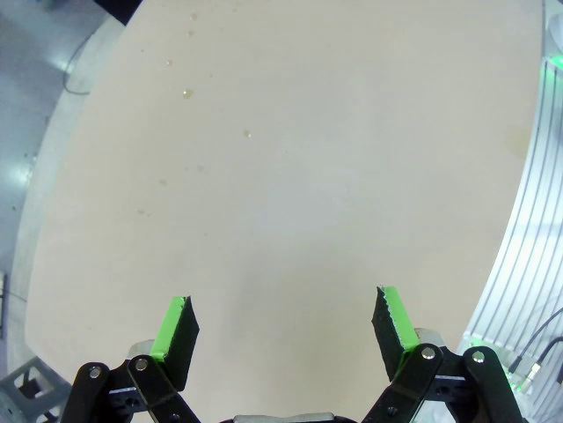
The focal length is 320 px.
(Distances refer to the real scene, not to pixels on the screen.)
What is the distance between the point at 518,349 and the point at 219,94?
661 millimetres

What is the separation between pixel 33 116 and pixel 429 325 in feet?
6.608

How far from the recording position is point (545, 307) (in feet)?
1.490

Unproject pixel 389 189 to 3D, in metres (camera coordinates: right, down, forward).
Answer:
(0.125, -0.031, 0.354)

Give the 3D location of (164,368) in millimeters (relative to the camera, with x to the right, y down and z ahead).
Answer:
(-42, 54, 99)

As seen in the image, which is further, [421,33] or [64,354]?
[64,354]

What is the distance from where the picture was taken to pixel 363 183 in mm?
356

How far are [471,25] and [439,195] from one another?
0.876 ft

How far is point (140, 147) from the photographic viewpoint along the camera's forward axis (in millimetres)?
382

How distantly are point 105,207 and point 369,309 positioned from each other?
1.192ft

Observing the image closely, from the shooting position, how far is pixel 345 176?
0.359 metres

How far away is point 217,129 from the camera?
373 millimetres

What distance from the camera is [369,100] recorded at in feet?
1.171

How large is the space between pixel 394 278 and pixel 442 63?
0.285m

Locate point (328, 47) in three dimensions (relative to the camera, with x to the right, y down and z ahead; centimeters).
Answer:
(6.0, -21.3, 36.3)

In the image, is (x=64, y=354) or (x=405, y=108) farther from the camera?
(x=64, y=354)

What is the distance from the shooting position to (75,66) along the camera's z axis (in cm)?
134.3

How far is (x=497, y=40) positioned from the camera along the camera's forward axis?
13.41 inches

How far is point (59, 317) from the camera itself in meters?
0.392

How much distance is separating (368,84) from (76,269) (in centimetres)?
46.7
